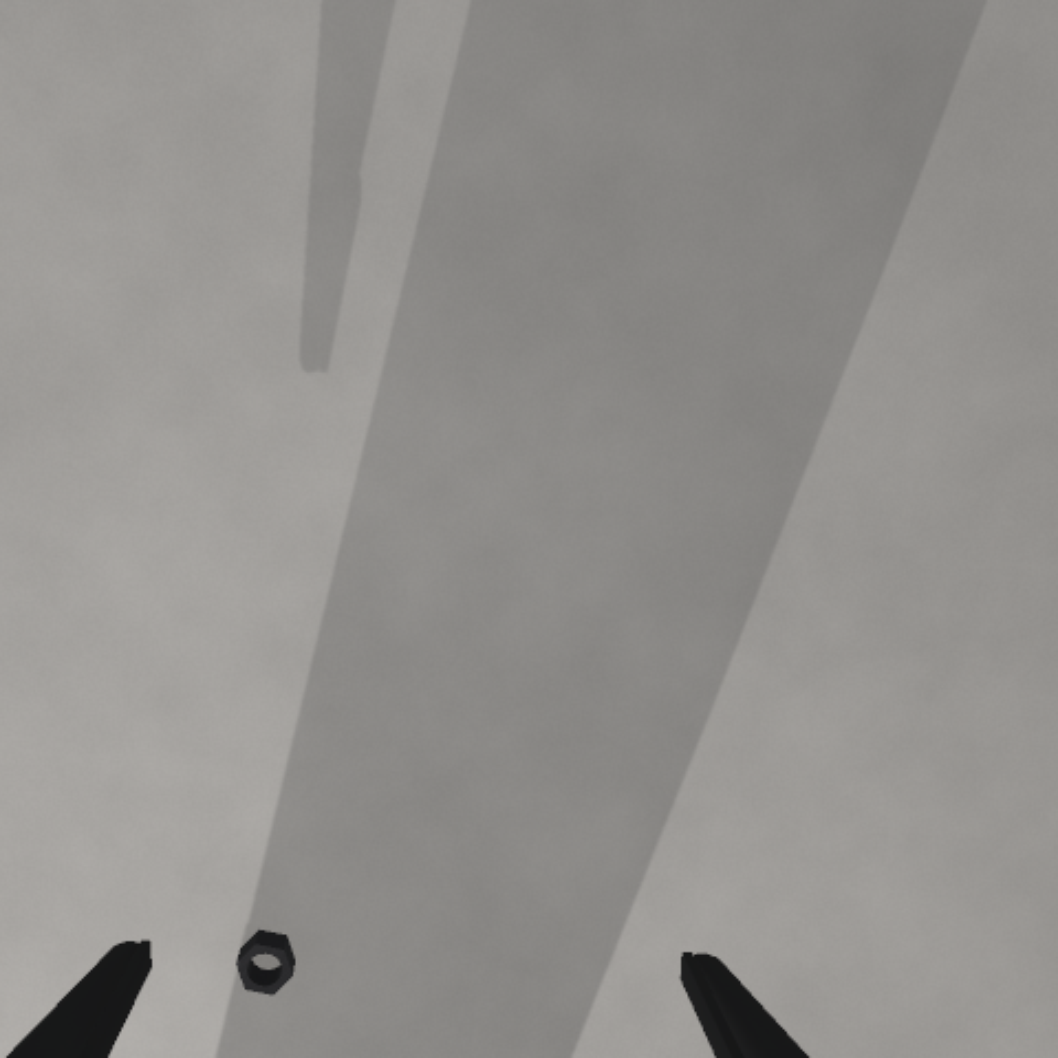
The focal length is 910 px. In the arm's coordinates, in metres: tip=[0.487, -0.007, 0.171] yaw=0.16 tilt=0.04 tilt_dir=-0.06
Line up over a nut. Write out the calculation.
Nut: pixel (258, 975)
Going straight down, the gripper lands at: (405, 755)
Error right in the picture ≈ -0.037 m
Error up in the picture ≈ -0.058 m
Picture right, in the arm's axes = (cos(yaw), sin(yaw)) = (cos(0.16), sin(0.16)) = (0.987, 0.159)
Picture up, in the arm's axes = (-sin(yaw), cos(yaw)) = (-0.159, 0.987)
Move = error right × picture right + error up × picture up = -0.037 × (0.987, 0.159) + (-0.058) × (-0.159, 0.987) = (-0.027, -0.063) m
New position = tip + move = (0.487, -0.007) + (-0.027, -0.063) = (0.460, -0.070) m
Length of the move = √((-0.027)² + (-0.063)²) = 0.069 m
Lined up before moving (within 0.02 m)? 0.069 ≥ 0.02, so no
